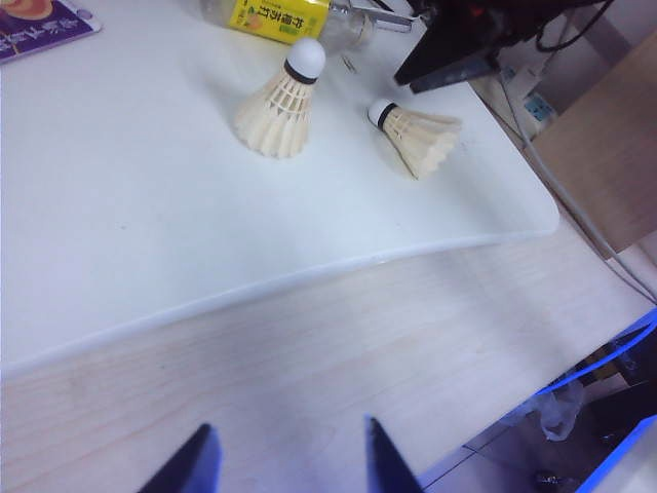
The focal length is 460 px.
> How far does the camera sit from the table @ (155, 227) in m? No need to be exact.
0.29 m.
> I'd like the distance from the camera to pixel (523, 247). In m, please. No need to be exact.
0.58 m.
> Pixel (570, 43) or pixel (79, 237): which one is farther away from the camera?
Pixel (570, 43).
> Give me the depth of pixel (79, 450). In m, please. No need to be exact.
0.26 m.
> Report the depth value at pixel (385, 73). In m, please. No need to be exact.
0.53 m.
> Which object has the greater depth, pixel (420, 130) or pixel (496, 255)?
Pixel (496, 255).
